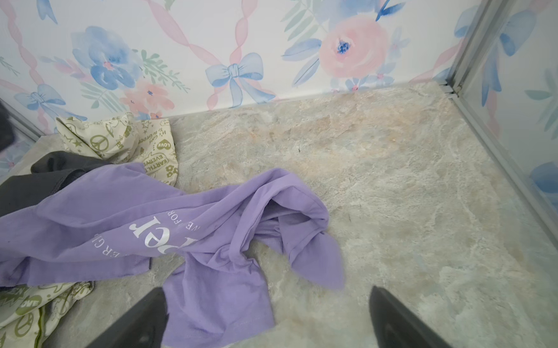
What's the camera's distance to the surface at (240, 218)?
About 306mm from the camera.
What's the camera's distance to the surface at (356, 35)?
About 459mm from the camera.
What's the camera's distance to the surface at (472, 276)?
About 272mm from the camera.
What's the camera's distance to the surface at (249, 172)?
About 420mm from the camera.
